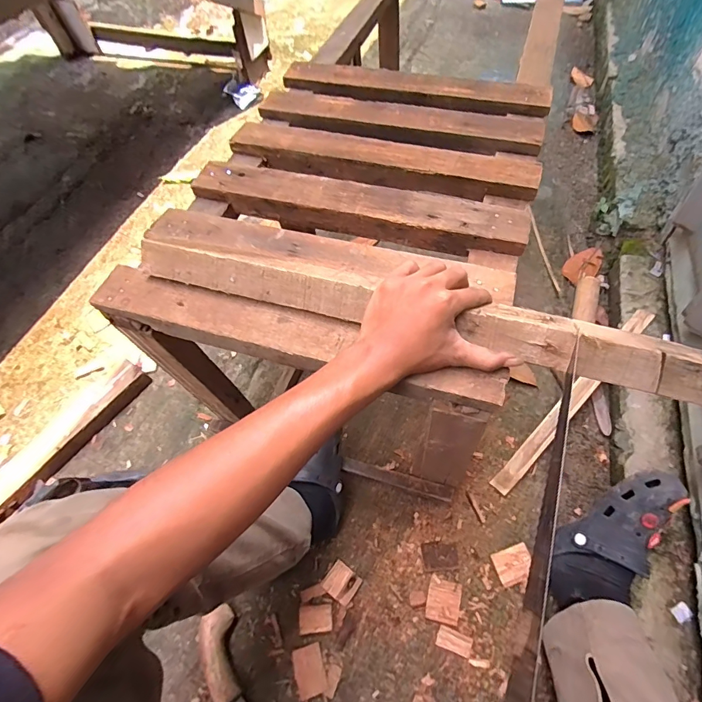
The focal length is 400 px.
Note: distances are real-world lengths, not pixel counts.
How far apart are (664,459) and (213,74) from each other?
1.904 meters

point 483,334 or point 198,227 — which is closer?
point 483,334

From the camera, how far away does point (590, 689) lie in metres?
0.469

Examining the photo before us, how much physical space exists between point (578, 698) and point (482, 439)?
386 mm

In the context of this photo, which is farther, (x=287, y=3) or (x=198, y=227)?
(x=287, y=3)

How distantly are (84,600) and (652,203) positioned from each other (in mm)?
1194

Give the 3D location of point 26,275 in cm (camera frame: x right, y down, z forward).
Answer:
(-87.8, -20.9, 116.3)

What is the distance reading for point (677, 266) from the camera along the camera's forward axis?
30.84 inches

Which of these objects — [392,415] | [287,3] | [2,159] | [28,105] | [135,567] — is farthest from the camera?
[287,3]

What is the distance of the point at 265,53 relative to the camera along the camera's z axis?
1554mm

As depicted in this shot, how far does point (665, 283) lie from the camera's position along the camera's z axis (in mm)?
824

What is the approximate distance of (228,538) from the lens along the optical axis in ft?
0.977

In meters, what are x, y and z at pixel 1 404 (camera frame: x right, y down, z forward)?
(-0.746, 0.113, 0.931)

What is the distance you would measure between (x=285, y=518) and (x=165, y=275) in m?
0.342

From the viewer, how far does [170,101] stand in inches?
61.09

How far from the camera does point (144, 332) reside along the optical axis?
498 mm

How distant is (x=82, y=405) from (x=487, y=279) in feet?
2.797

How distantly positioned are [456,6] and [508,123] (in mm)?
1810

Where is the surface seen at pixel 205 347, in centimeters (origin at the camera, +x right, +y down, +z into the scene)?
(-32.3, -0.9, 93.7)

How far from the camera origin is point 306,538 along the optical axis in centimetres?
58.0

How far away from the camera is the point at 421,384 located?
15.08 inches

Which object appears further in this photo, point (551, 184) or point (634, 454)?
point (551, 184)

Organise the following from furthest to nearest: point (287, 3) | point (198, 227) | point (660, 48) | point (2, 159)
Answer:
point (287, 3)
point (2, 159)
point (660, 48)
point (198, 227)
